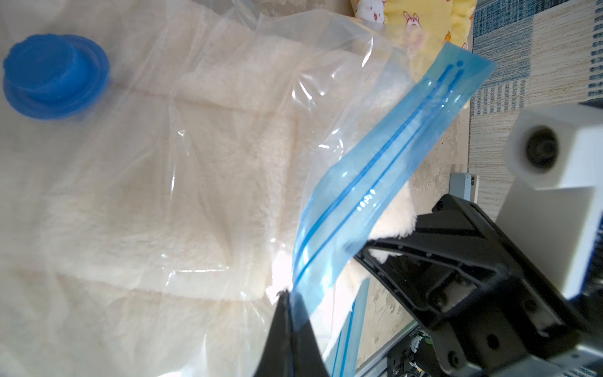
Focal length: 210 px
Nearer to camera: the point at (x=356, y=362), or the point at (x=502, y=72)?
point at (x=356, y=362)
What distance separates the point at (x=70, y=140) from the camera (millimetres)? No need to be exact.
156
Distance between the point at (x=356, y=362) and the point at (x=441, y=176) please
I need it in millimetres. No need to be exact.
403
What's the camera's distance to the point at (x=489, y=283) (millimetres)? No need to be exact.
114
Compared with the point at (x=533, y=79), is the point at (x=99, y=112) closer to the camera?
yes
